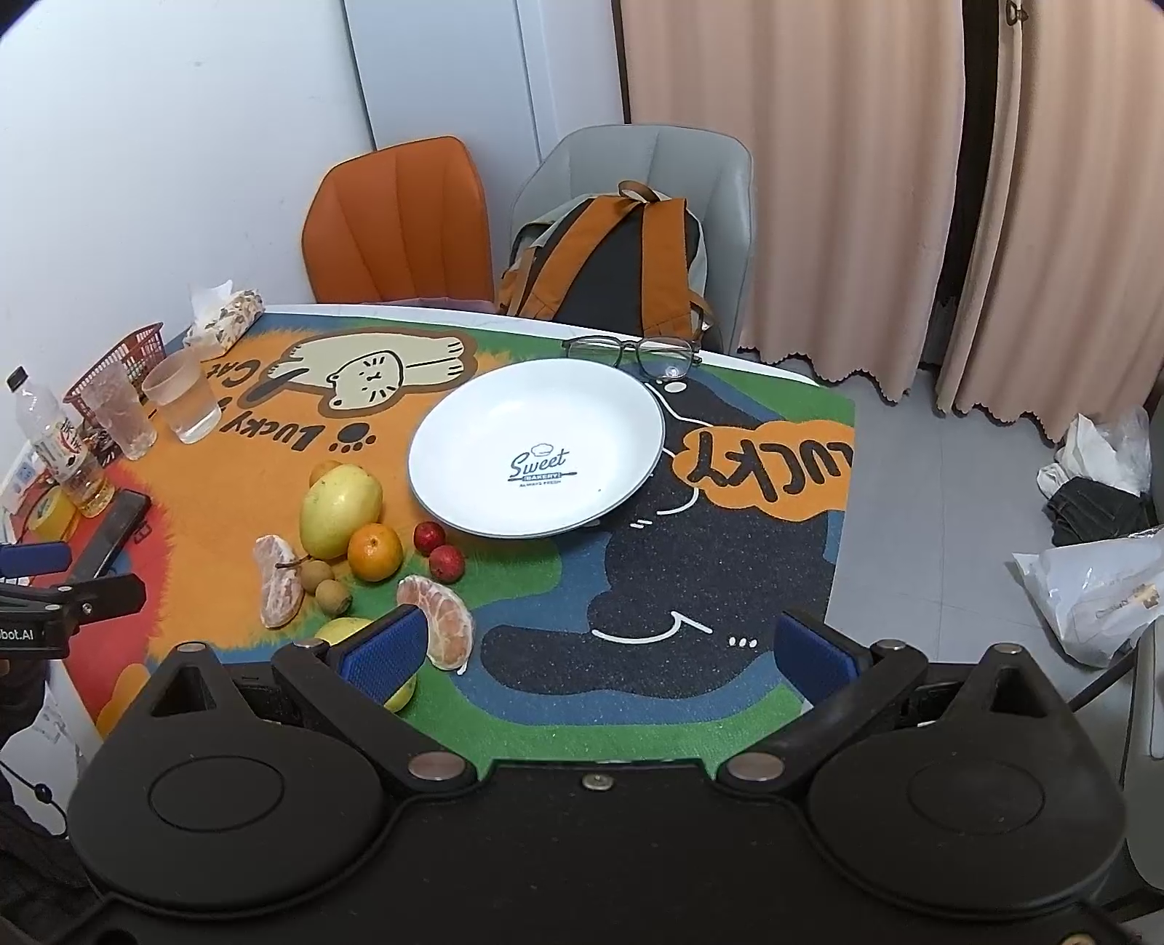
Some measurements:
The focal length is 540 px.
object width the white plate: 8.0 inches
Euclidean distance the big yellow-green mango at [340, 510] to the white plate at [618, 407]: 9.5 inches
